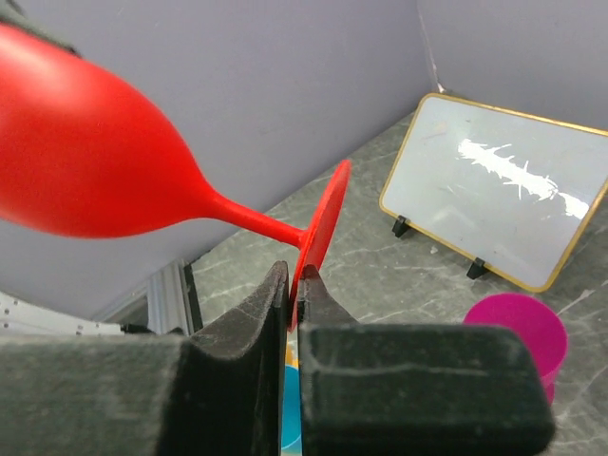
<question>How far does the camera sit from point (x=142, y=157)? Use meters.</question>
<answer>0.151m.</answer>
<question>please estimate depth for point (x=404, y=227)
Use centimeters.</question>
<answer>62.6cm.</answer>
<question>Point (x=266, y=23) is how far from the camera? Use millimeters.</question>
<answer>644mm.</answer>
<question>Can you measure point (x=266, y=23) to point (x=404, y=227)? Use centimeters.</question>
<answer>42.5cm.</answer>
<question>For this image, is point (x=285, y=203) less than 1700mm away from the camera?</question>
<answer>Yes.</answer>
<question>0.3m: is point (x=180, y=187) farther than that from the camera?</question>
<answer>No.</answer>
